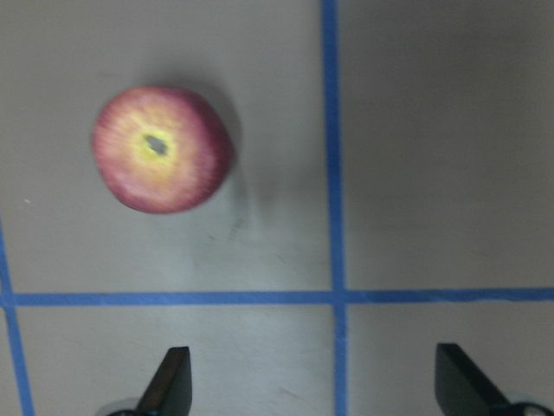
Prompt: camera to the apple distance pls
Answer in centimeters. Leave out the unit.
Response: 20.6

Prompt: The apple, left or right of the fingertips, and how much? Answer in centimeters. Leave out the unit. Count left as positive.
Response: 7.3

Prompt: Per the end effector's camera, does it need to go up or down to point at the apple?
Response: up

